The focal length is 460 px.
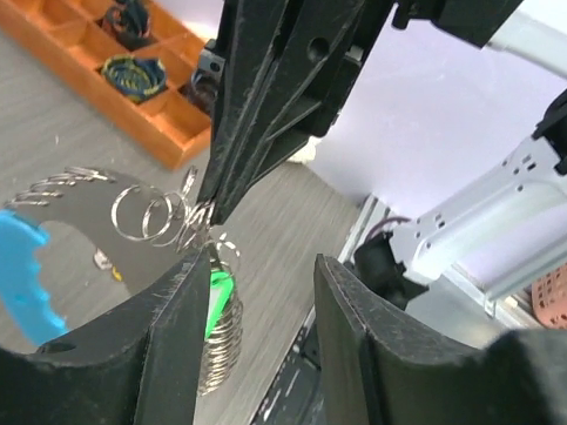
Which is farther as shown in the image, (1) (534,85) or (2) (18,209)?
(1) (534,85)

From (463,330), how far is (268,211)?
38.6cm

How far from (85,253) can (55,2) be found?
1.420ft

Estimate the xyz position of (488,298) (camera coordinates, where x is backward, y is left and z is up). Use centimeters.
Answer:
(-87.2, -38.3, -16.1)

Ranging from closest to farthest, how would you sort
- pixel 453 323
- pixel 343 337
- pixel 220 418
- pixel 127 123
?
1. pixel 343 337
2. pixel 220 418
3. pixel 127 123
4. pixel 453 323

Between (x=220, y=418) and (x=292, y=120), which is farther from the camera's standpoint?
(x=220, y=418)

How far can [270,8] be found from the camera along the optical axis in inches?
7.01

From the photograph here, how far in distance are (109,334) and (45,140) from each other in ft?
1.854

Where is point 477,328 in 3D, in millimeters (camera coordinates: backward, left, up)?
(-801, -332, -199)

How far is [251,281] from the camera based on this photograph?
1.978 ft

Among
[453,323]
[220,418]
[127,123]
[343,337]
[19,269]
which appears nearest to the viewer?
[343,337]

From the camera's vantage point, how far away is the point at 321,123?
0.236 meters

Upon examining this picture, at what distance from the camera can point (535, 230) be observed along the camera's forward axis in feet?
2.610

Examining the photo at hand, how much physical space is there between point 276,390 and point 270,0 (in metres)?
0.447

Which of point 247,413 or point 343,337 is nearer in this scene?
point 343,337

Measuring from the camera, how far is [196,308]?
4.72 inches

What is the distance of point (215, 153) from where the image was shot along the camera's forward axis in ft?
0.612

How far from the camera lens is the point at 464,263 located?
0.876 m

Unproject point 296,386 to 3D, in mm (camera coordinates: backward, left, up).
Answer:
(-538, -15, -203)

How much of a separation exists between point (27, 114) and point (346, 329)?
23.97 inches

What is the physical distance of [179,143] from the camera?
2.031 ft

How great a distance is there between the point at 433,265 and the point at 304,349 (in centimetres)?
18.8

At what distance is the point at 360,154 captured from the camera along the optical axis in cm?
86.5
